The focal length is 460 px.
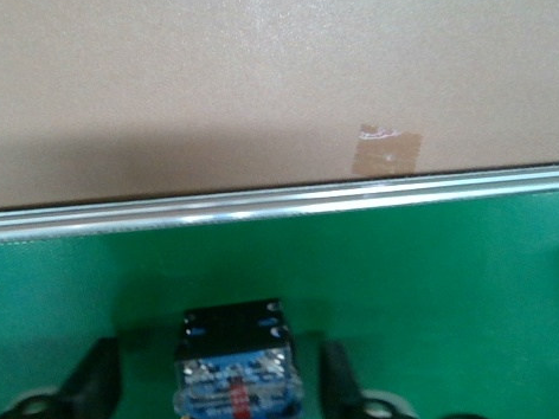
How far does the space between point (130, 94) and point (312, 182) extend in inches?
3.55

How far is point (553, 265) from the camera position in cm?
15.7

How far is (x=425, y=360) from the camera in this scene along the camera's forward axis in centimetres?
16.3

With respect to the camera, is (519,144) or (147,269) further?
(519,144)

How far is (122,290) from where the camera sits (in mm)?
145

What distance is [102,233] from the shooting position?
0.139m

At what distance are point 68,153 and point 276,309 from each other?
119 millimetres

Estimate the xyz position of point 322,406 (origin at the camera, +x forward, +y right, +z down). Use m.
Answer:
(0.144, 0.013, 0.061)

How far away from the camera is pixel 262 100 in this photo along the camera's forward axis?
0.201 metres

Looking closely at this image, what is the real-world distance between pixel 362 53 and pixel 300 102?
0.112ft

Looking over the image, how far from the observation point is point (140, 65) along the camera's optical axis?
19.1 centimetres

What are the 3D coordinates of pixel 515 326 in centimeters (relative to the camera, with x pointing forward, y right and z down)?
(16.2, 8.0, 4.0)

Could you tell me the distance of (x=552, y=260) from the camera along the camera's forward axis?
0.514 feet

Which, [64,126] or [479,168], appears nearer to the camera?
[64,126]

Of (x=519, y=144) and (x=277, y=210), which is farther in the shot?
(x=519, y=144)

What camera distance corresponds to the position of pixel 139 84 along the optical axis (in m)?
0.193

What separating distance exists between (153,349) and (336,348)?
0.061 metres

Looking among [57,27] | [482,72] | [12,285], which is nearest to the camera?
[12,285]

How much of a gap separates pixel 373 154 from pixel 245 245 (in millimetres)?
94

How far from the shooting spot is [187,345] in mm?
137

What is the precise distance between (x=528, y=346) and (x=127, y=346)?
138 mm

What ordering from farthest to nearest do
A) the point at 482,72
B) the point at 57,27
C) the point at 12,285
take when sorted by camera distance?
1. the point at 482,72
2. the point at 57,27
3. the point at 12,285

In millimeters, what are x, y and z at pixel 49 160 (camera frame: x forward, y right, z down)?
(197, -103, -22)
